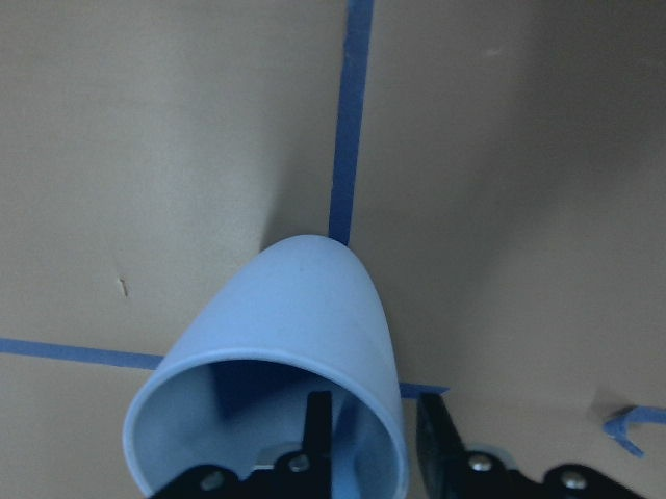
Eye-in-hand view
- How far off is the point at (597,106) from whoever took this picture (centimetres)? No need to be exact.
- 19 cm
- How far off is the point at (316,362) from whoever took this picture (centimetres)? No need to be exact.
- 12 cm
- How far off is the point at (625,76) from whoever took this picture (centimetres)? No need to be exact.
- 18 cm
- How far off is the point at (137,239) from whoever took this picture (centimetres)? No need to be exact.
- 23 cm
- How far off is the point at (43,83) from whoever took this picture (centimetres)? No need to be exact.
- 20 cm
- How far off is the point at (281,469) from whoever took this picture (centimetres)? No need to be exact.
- 11 cm
